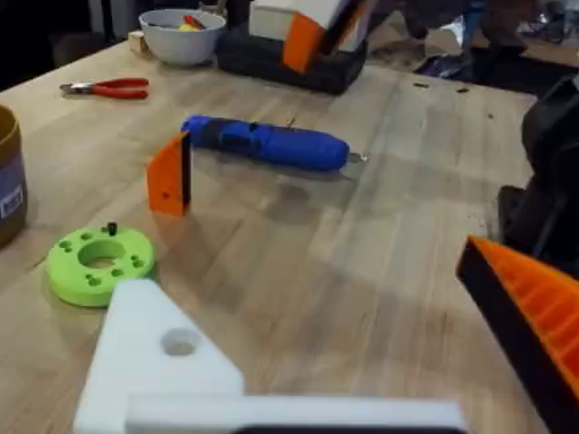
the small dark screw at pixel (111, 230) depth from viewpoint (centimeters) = 40.7
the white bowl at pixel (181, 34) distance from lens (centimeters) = 78.5
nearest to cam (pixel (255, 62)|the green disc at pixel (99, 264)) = green disc at pixel (99, 264)
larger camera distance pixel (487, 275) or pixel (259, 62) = pixel (259, 62)
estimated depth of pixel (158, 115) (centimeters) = 67.5
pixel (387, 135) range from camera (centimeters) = 70.1
